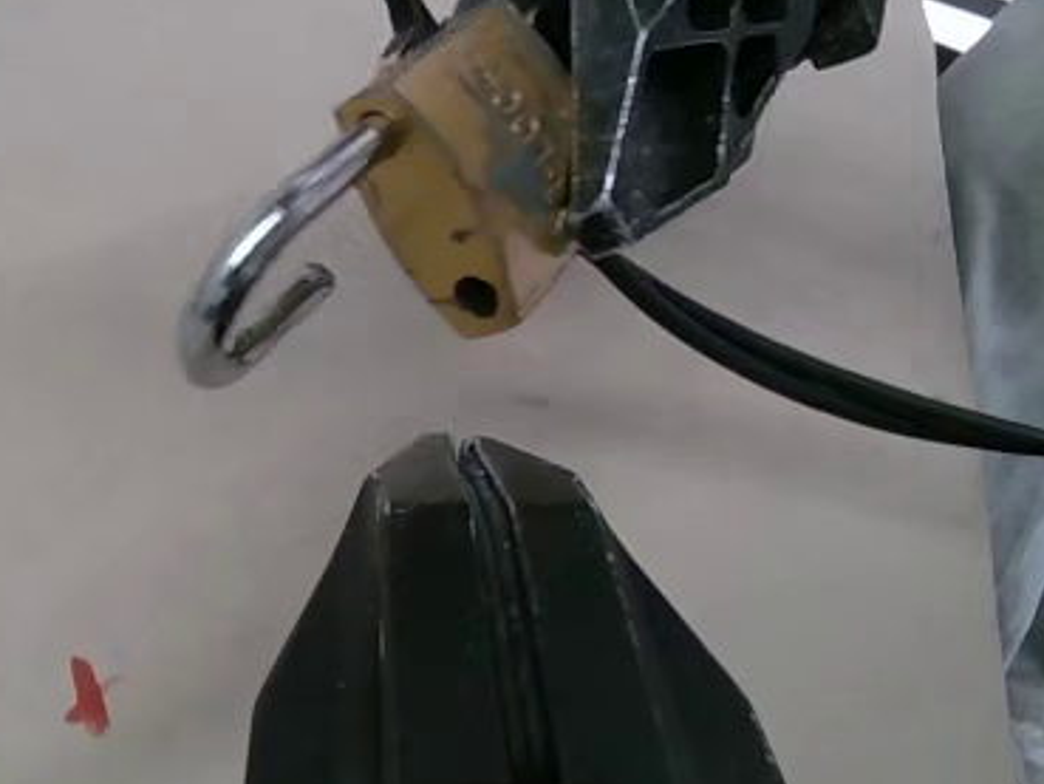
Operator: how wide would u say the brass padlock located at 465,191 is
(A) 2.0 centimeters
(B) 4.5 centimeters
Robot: A
